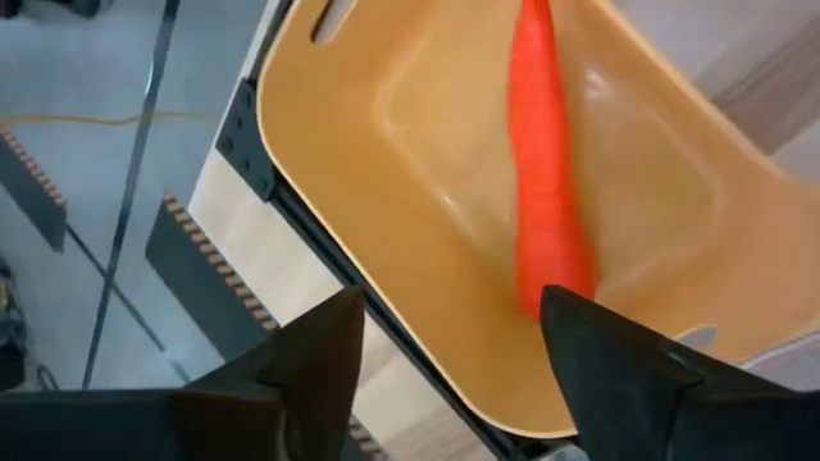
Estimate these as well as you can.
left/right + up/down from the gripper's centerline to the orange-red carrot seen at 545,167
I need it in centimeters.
right by 5, up by 2

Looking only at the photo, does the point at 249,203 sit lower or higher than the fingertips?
higher

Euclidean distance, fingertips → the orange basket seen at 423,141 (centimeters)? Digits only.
16

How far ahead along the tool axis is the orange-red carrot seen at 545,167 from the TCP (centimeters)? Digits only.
9

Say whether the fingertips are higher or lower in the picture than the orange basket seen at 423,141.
lower

